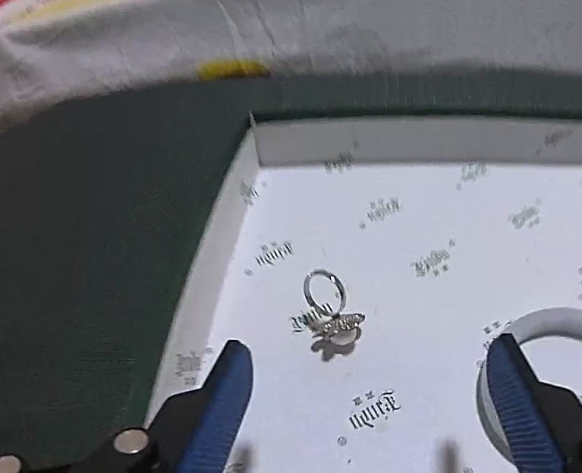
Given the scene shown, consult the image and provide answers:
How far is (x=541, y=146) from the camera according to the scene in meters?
0.233

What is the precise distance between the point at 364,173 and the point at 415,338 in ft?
0.362

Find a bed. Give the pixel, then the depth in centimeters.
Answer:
(335, 9), 41.1 centimeters

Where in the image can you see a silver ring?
(329, 305)

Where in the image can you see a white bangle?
[574,375]

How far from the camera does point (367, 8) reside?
1.326 ft

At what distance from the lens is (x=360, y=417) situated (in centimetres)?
15.3

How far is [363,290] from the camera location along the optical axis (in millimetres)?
195

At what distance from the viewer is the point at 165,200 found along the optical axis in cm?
27.7

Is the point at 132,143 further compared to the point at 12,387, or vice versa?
the point at 132,143

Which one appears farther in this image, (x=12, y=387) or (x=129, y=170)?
(x=129, y=170)

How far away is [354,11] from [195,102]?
0.174 metres

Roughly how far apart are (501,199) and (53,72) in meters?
0.525

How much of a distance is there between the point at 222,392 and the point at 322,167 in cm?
18.2

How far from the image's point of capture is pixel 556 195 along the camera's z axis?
8.61 inches

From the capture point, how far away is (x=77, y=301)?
0.221 m

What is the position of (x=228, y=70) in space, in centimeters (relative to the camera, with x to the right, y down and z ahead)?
(-6.9, -16.8, 45.5)

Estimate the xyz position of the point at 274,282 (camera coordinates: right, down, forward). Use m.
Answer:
(-0.008, 0.020, 0.206)

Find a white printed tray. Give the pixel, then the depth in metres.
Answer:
[487,146], 0.239 metres

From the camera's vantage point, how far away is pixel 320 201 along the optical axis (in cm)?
24.1

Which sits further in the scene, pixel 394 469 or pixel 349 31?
pixel 349 31
